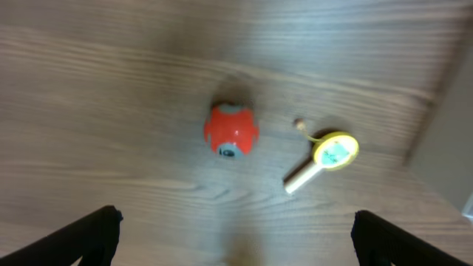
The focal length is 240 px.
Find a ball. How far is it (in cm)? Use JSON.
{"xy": [230, 126], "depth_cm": 22.7}
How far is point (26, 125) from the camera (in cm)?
29.6
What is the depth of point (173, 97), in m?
0.274
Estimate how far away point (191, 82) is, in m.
0.267
